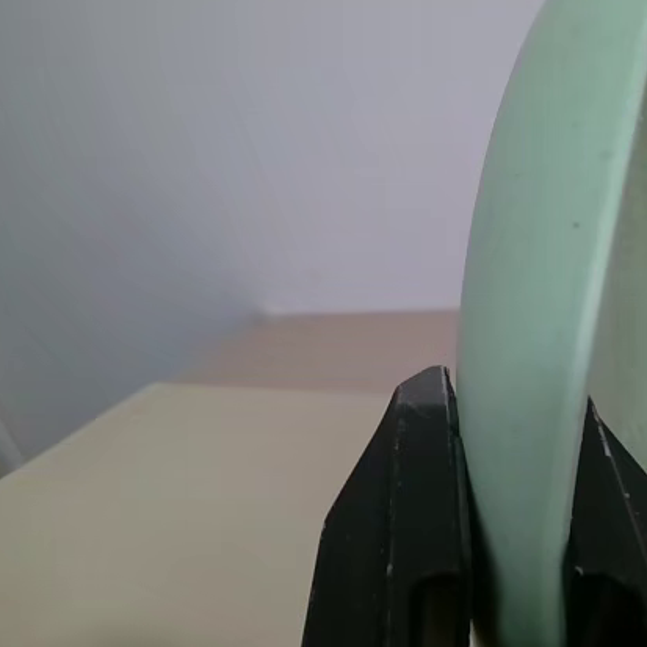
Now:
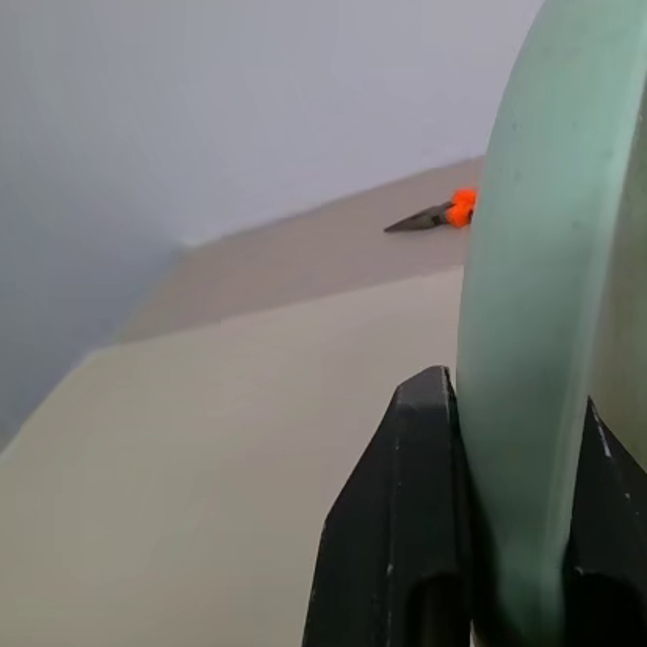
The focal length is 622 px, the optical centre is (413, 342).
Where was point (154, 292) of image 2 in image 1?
[229, 347]
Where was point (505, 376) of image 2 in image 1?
moved
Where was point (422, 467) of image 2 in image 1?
on the gripper
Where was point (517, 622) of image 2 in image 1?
on the gripper
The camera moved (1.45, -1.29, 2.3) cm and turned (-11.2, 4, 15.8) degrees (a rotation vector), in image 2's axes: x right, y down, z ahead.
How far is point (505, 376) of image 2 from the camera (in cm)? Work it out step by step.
Match in image 1: it moved, so can't triangulate
Depth by eye ~ 6.4 cm
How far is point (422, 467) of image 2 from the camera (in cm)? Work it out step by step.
Match in image 1: it moves with the camera, so can't triangulate
Depth by eye ~ 6.5 cm
